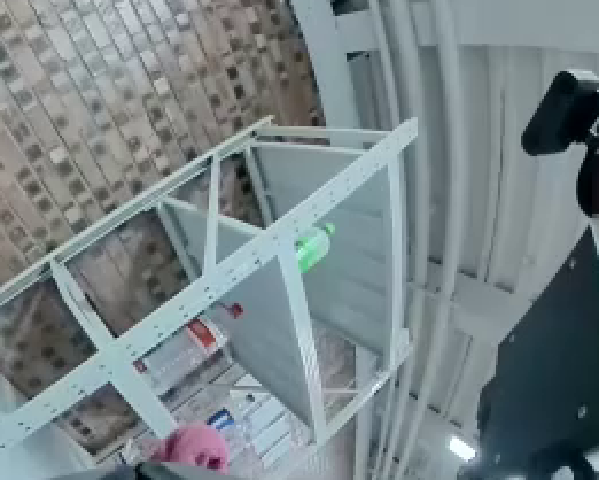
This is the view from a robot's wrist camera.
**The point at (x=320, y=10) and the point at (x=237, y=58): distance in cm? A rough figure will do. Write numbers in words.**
fifty-eight centimetres

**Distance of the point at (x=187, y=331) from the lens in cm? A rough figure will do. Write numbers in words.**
eighty-nine centimetres

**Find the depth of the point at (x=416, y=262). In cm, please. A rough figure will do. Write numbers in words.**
two hundred twenty-nine centimetres

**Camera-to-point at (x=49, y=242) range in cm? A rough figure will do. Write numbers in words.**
ninety-three centimetres

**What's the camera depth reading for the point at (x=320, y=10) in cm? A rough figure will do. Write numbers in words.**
one hundred sixty-two centimetres

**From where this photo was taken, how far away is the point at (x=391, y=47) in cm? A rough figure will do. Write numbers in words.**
one hundred sixty-three centimetres

